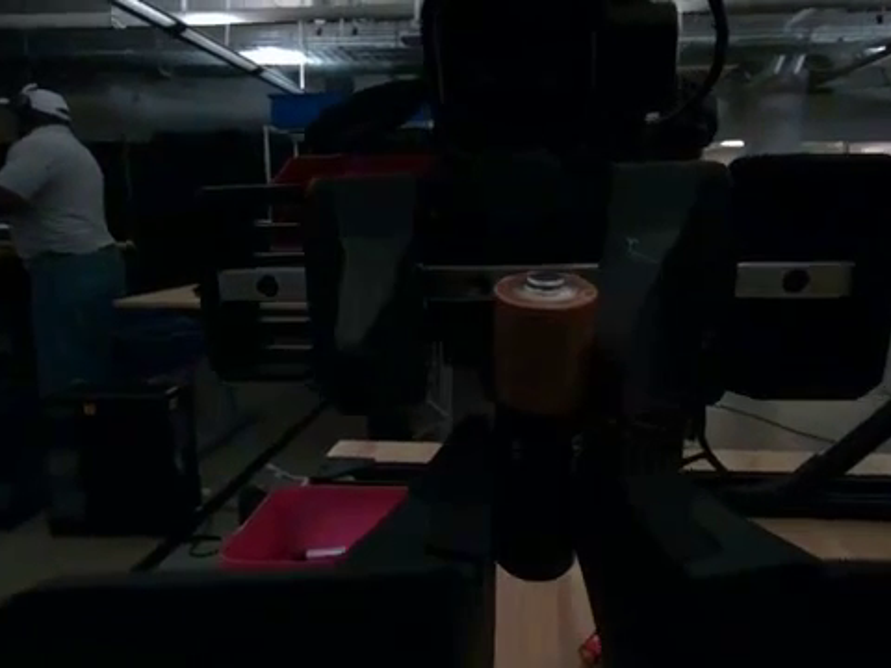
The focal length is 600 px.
<question>Tell me how wide the copper-topped battery near (542, 344) is.</question>
<answer>1.5 centimeters.</answer>
<question>What is the true length of the copper-topped battery near (542, 344), not its size in pixels?</question>
<answer>2.3 centimeters.</answer>
<question>From the camera, how far is the copper-topped battery near (542, 344)?</question>
<answer>8.9 centimeters.</answer>
